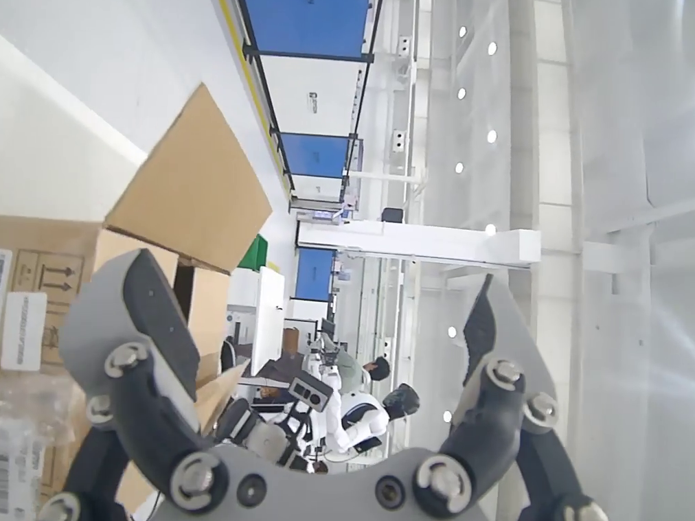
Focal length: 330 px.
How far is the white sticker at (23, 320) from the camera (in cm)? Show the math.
Actual size ≈ 4.7 cm
Opposite edges: (20, 370), (26, 292)
Apparent size = sqrt((26 - 20)^2 + (370 - 292)^2) = 78 px
Depth = focal length * actual size / apparent size = 330 * 4.7 / 78 = 19.9 cm
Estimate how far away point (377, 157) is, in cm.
684.1
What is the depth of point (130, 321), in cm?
8.1
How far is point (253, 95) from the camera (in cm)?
328.2
